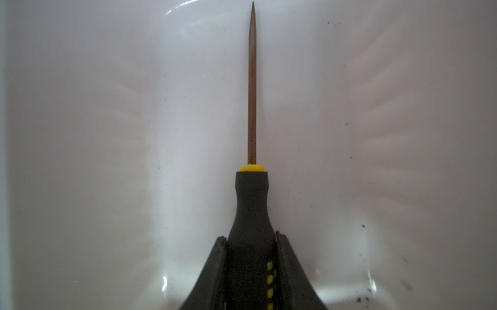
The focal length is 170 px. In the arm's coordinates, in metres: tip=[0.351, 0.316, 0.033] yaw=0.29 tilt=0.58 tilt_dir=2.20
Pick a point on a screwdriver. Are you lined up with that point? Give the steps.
Screwdriver: pixel (251, 252)
Spot straight below the gripper: (247, 250)
Gap right in the image ~ 0.005 m
Gap up in the image ~ 0.007 m
Image right, in the arm's axes = (cos(yaw), sin(yaw)) = (cos(0.29), sin(0.29)) = (0.958, 0.286)
Image up, in the arm's axes = (-sin(yaw), cos(yaw)) = (-0.286, 0.958)
Move = gap right * image right + gap up * image up = 0.005 * (0.958, 0.286) + 0.007 * (-0.286, 0.958) = (0.003, 0.008) m
Goal = tip + move = (0.351, 0.316) + (0.003, 0.008) = (0.354, 0.324) m
Length of the move = sqrt(0.003**2 + 0.008**2) = 0.009 m
Lined up (within 0.02 m)? 0.009 < 0.02, so yes
